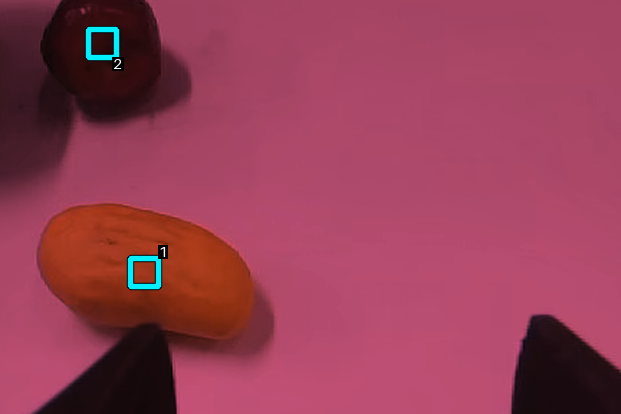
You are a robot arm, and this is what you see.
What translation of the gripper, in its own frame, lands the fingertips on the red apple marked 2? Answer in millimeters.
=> Left: 141 mm; up: 0 mm; forward: 338 mm.
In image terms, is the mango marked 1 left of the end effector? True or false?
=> True.
